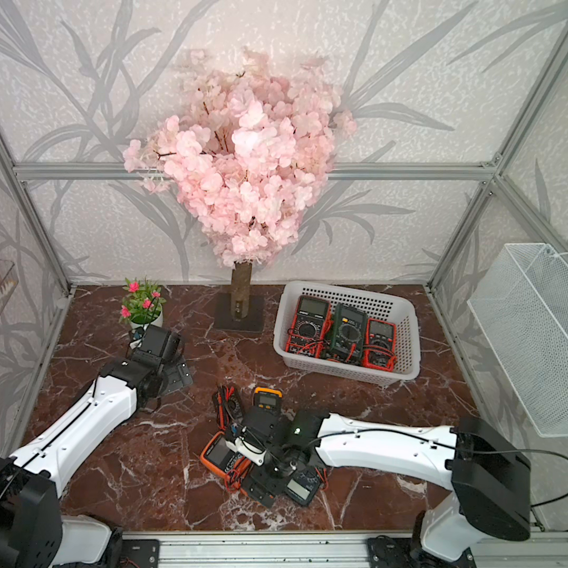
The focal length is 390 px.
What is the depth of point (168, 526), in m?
0.80
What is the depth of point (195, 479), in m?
0.85
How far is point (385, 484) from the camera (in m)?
0.85
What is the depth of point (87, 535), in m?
0.59
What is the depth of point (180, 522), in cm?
80.2
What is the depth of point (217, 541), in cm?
78.3
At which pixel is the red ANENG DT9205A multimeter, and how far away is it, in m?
(309, 333), 1.003 m
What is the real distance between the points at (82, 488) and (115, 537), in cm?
21.9
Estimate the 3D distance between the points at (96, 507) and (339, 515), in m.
0.51
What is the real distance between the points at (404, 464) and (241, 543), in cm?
44.3
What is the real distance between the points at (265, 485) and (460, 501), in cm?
34.3
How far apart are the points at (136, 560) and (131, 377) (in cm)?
40.3
